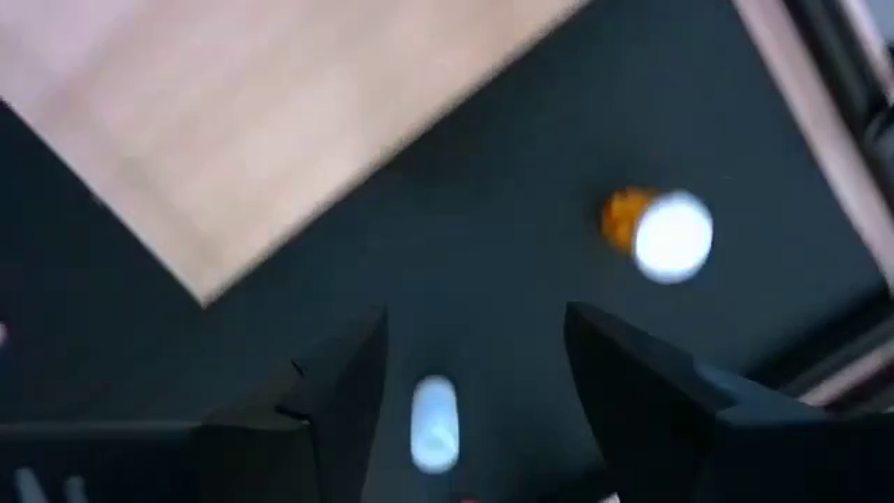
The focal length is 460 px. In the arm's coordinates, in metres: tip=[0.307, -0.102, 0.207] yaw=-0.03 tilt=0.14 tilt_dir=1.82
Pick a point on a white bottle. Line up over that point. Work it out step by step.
White bottle: pixel (435, 418)
Where the gripper would land: (470, 211)
Gap right in the picture ≈ -0.022 m
Gap up in the picture ≈ -0.134 m
Picture right, in the arm's axes = (cos(yaw), sin(yaw)) = (cos(-0.03), sin(-0.03)) = (1.000, -0.030)
Picture up, in the arm's axes = (-sin(yaw), cos(yaw)) = (0.030, 1.000)
Move = gap right × picture right + gap up × picture up = -0.022 × (1.000, -0.030) + (-0.134) × (0.030, 1.000) = (-0.026, -0.133) m
Goal = tip + move = (0.307, -0.102) + (-0.026, -0.133) = (0.281, -0.235) m
Distance to move = √((-0.026)² + (-0.133)²) = 0.136 m
Lined up before the move (within 0.02 m)? 0.136 ≥ 0.02, so no
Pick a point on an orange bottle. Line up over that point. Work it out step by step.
Orange bottle: pixel (657, 232)
Where the gripper would land: (470, 211)
Gap right in the picture ≈ 0.105 m
Gap up in the picture ≈ -0.003 m
Picture right, in the arm's axes = (cos(yaw), sin(yaw)) = (cos(-0.03), sin(-0.03)) = (1.000, -0.030)
Picture up, in the arm's axes = (-sin(yaw), cos(yaw)) = (0.030, 1.000)
Move = gap right × picture right + gap up × picture up = 0.105 × (1.000, -0.030) + (-0.003) × (0.030, 1.000) = (0.105, -0.006) m
Goal = tip + move = (0.307, -0.102) + (0.105, -0.006) = (0.412, -0.108) m
Distance to move = √(0.105² + (-0.006)²) = 0.105 m
Lined up before the move (within 0.02 m)? 0.105 ≥ 0.02, so no
